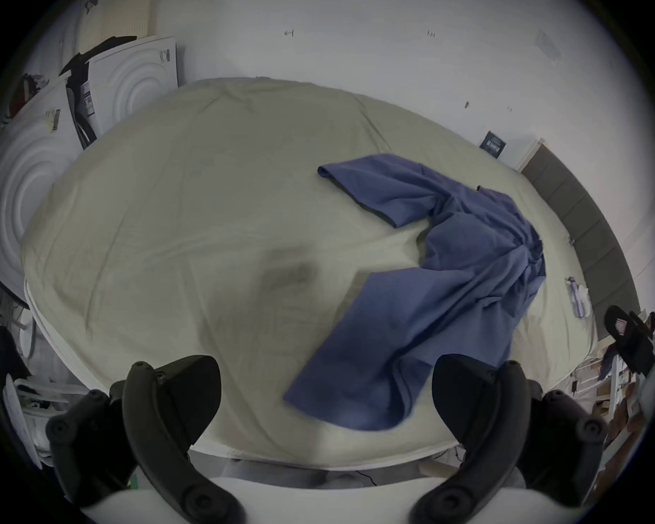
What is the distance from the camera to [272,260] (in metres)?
0.174

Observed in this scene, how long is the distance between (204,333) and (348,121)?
1.595ft

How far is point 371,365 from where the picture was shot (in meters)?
0.136

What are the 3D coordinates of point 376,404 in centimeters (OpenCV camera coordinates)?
(3.7, 10.8, 12.4)

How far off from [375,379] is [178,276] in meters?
0.186

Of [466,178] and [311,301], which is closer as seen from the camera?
[311,301]

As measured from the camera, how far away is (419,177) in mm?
262

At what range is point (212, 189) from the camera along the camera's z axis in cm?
20.5

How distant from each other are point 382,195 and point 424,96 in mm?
996

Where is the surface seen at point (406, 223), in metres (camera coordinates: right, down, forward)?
(0.098, -0.048, 0.232)

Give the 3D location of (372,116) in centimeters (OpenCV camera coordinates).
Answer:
(12.8, -41.4, 46.2)

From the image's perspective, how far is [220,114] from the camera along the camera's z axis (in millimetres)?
319

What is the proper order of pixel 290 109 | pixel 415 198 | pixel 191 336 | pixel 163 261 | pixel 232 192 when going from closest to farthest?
pixel 191 336 → pixel 163 261 → pixel 232 192 → pixel 415 198 → pixel 290 109

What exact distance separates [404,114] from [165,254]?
85.3cm

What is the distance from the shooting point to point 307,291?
16.7cm

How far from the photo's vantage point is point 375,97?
76.8 centimetres

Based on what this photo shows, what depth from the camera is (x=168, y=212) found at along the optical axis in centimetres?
17.7

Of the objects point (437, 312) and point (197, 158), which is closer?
point (437, 312)

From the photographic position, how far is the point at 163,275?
5.65 inches

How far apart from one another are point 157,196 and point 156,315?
0.517 feet

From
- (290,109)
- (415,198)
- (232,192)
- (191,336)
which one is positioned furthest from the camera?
(290,109)

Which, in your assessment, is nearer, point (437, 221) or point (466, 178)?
point (437, 221)

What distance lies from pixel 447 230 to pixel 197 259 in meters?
0.271
